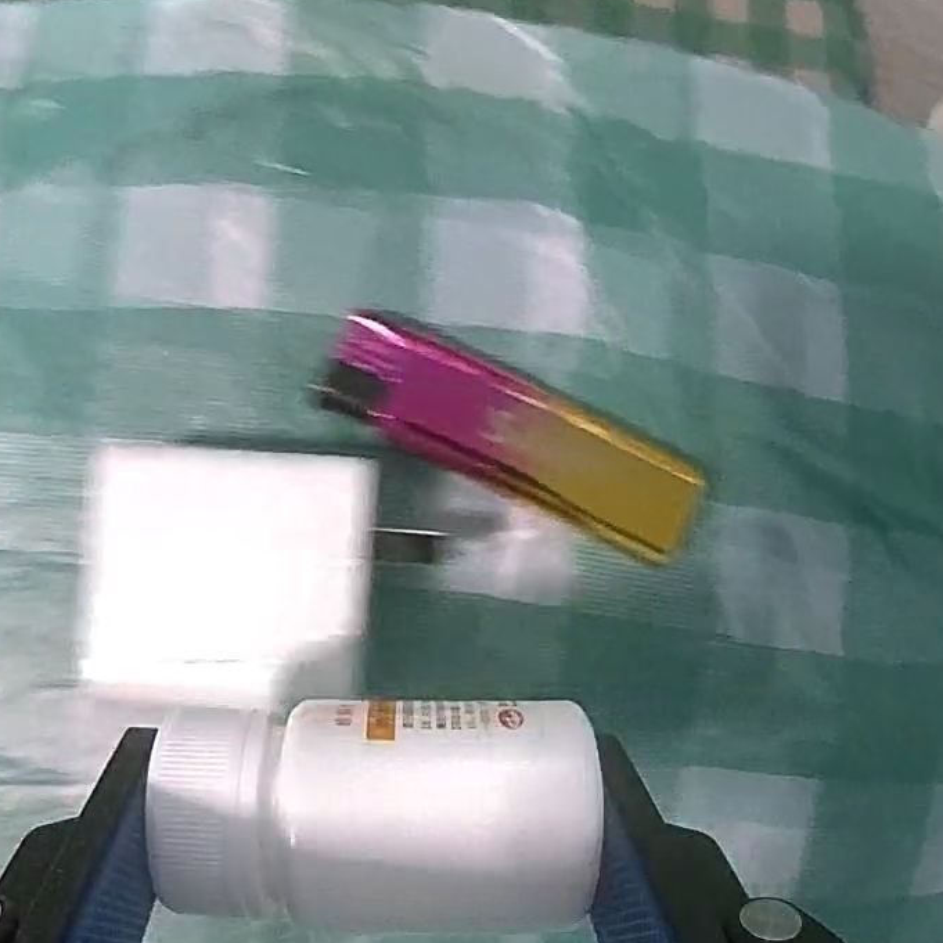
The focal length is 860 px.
Operator: Sweeping the gripper from the image's left edge toward its right edge, which object does it meet first, the white pill bottle near (393, 813) or the white charger plug near (227, 564)?
1. the white pill bottle 2. the white charger plug
Robot: 2
Operator: Putting the white charger plug near (227, 564) into the spot the pink-and-gold lighter near (518, 435) currently occupies means moving it which way in the image, left or right?
1. right 2. left
Robot: 1
Operator: Assuming they are the same real size, which would fill more of this camera's frame, the white pill bottle near (393, 813) or the pink-and-gold lighter near (518, 435)?
1. the pink-and-gold lighter 2. the white pill bottle
Robot: 2
Operator: Treating the image as a 2D array with row 0 at the bottom, is the white pill bottle near (393, 813) in a higher-numbered row than the pink-and-gold lighter near (518, 435)?
1. no 2. yes
Robot: 1
